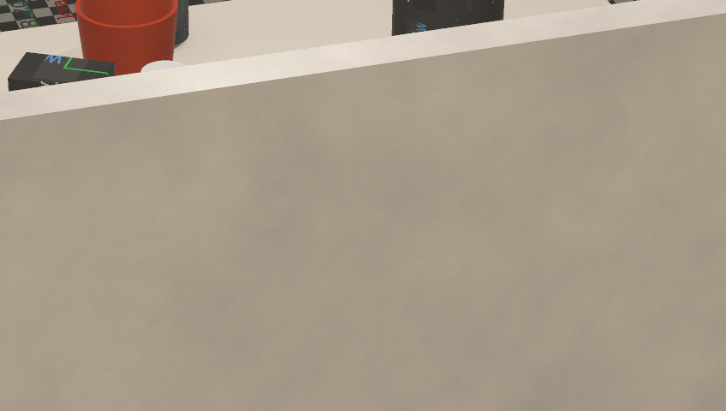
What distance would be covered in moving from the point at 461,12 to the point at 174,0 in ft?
0.668

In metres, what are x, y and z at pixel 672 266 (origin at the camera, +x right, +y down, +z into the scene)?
(0.127, 0.025, 1.028)

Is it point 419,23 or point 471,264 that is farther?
point 419,23

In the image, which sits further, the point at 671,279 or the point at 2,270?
the point at 671,279

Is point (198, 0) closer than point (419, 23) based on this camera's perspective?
No

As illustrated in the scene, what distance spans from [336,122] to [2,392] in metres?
0.163

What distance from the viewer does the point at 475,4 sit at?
65.76 inches

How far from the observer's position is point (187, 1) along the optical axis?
6.154 ft

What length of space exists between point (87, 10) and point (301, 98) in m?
0.832

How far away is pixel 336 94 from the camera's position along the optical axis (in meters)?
0.931

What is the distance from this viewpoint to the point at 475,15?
1675 millimetres

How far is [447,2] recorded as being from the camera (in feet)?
5.464

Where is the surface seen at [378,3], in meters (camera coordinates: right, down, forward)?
(0.012, -0.157, 1.956)

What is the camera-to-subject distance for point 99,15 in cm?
174.8

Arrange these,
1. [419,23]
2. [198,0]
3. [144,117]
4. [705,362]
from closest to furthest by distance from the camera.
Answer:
1. [144,117]
2. [705,362]
3. [419,23]
4. [198,0]

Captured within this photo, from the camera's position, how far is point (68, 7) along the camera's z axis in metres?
3.805

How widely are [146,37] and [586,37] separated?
0.780m

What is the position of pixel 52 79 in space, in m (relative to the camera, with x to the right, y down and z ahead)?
(-0.203, -0.083, 1.641)

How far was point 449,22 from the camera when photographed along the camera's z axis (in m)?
1.673

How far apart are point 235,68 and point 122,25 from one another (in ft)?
2.778

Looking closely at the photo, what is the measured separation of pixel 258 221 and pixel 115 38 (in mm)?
768

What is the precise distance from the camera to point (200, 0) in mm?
3833

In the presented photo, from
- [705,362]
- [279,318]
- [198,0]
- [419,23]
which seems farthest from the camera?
[198,0]
